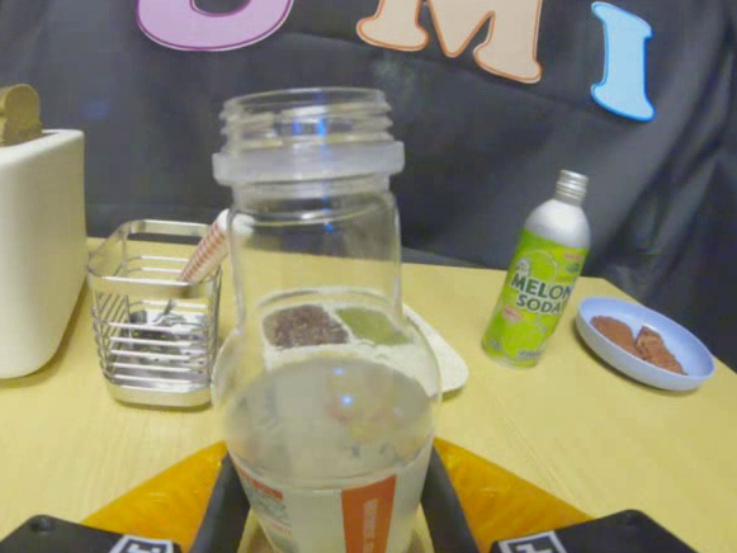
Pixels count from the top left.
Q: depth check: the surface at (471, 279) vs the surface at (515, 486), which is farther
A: the surface at (471, 279)
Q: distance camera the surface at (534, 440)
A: 24.6 cm
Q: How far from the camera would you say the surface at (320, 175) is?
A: 7.9 cm
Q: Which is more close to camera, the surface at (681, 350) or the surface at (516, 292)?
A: the surface at (516, 292)
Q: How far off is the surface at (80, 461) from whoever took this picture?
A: 16.1 cm
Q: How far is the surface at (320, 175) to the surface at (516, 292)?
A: 28.2 cm
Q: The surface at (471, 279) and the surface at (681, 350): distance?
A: 30.4 cm
